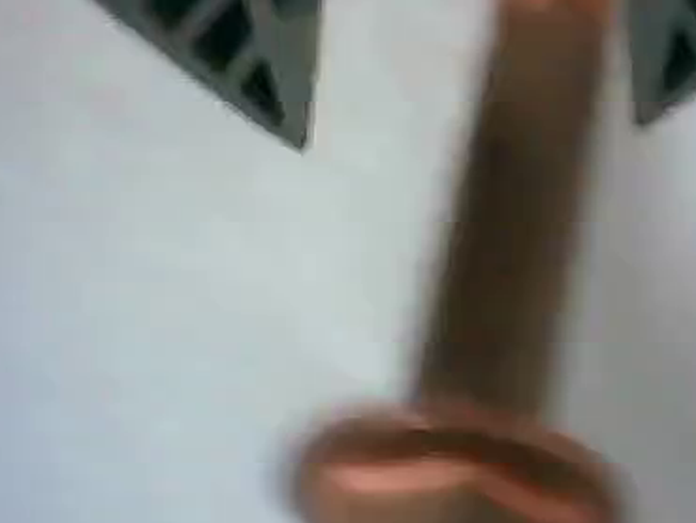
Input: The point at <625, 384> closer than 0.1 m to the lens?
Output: no
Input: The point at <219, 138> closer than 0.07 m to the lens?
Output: no
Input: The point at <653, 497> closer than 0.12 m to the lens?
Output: no
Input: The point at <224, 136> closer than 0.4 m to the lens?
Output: yes
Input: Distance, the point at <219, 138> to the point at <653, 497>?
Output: About 0.117 m, straight-line.
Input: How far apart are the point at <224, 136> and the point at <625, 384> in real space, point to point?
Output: It's about 0.091 m.
